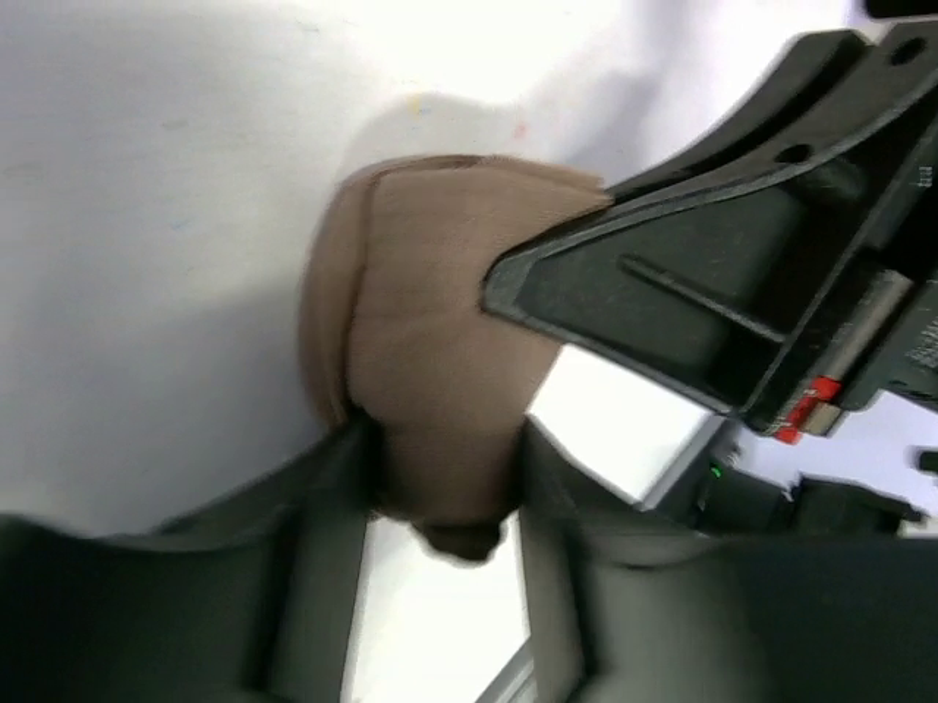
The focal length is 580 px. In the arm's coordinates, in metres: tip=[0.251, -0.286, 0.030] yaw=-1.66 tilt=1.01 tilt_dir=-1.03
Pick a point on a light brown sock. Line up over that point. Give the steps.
Light brown sock: at (399, 343)
Spot straight below the gripper: (444, 423)
Error right in the image ~ -0.014 m
Error up in the image ~ 0.025 m
Image right, in the arm's axes = (cos(yaw), sin(yaw)) = (cos(-1.66), sin(-1.66)) = (-0.089, -0.996)
Image up, in the arm's axes = (-sin(yaw), cos(yaw)) = (0.996, -0.089)
Move = error right * image right + error up * image up = -0.014 * (-0.089, -0.996) + 0.025 * (0.996, -0.089) = (0.026, 0.012) m
Target = tip + move = (0.251, -0.286) + (0.026, 0.012) = (0.277, -0.274) m
Length of the move = sqrt(0.026**2 + 0.012**2) = 0.029 m
Already lined up (within 0.02 m)? 0.029 >= 0.02, so no
